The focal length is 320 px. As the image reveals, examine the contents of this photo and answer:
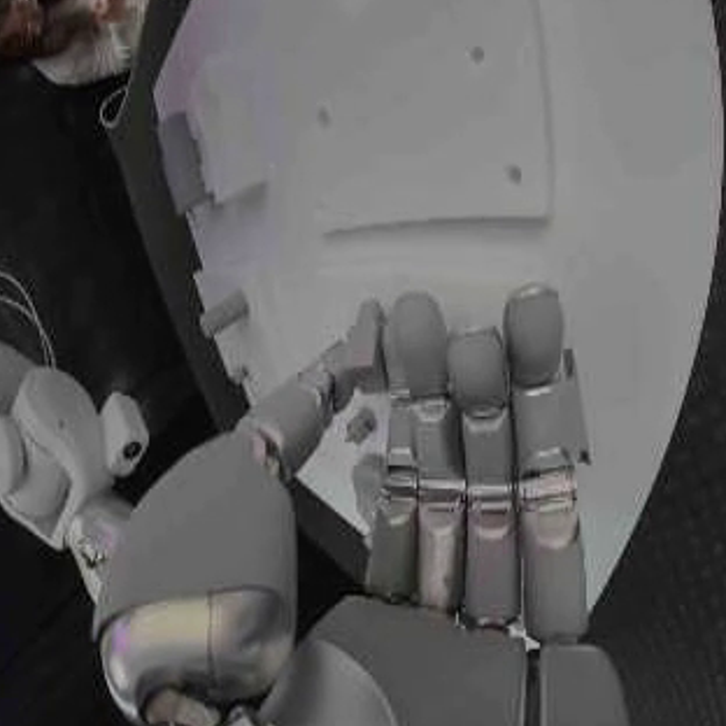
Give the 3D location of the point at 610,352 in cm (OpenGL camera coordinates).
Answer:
(8.2, 0.5, -8.7)

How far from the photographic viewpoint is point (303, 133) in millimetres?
137

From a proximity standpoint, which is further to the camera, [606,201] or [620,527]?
[620,527]

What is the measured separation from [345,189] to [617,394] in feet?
0.407

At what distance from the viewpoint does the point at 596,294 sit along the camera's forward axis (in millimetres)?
85

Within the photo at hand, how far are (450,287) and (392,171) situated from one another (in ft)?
0.135

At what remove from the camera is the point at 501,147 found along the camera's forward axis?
0.084 metres

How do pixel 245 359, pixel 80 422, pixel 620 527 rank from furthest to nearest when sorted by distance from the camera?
pixel 245 359 > pixel 80 422 > pixel 620 527

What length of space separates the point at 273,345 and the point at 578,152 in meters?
0.209

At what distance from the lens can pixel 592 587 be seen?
12.5cm

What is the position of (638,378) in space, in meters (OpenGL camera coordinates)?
(0.090, -0.001, -0.082)

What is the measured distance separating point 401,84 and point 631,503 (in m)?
0.153

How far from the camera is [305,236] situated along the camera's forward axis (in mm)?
169

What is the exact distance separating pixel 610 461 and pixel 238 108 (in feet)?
0.739

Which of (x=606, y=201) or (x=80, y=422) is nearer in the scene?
(x=606, y=201)

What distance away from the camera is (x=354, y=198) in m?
0.131

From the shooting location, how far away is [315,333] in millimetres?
196

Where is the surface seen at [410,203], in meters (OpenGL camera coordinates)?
(0.018, 0.048, -0.114)

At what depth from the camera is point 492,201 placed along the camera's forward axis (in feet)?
0.304

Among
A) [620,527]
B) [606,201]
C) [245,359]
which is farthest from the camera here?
[245,359]

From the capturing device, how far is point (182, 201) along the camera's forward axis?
20.1 centimetres

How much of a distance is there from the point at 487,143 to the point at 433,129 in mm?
19
